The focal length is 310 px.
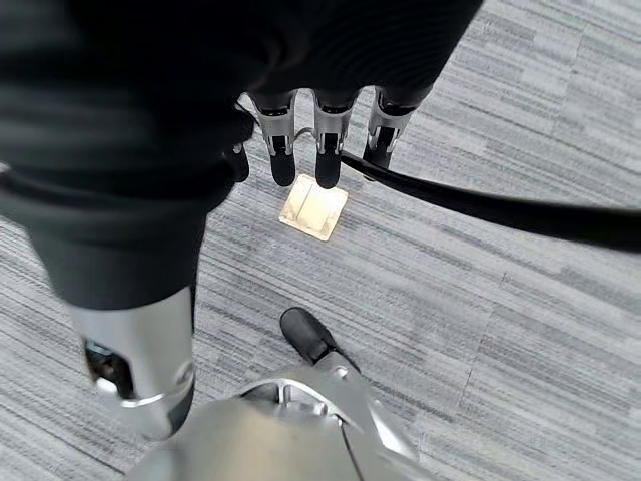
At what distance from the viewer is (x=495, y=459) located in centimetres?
56.1

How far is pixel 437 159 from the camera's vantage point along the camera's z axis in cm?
64.5

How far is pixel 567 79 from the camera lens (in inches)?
26.53

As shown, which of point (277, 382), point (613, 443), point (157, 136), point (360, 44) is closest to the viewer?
point (157, 136)

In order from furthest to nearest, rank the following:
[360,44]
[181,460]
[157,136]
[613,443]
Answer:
[613,443], [181,460], [360,44], [157,136]

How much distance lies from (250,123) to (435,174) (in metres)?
0.65

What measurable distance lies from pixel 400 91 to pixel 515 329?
65.1 cm

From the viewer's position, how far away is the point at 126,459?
55.3 centimetres

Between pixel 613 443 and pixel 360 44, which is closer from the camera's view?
pixel 360 44

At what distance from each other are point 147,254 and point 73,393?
2.278 feet

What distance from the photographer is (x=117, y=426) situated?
0.56 metres

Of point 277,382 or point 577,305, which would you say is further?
point 577,305

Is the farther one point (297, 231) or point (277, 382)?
point (297, 231)

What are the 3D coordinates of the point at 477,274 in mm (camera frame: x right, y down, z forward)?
(331, 37, 608)

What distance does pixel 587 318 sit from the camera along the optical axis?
1.970 ft

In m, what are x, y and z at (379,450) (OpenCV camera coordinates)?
(0.046, 0.121, 0.195)

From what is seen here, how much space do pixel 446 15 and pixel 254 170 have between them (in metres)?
0.59

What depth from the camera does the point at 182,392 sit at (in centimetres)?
8.0

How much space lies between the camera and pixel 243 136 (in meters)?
0.06

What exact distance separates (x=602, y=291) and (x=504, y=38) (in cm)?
56.5

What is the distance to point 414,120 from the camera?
2.156 ft

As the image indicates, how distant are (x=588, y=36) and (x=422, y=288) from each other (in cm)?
69.5

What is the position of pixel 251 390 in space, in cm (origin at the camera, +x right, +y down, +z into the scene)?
(-3.8, 9.8, 22.9)
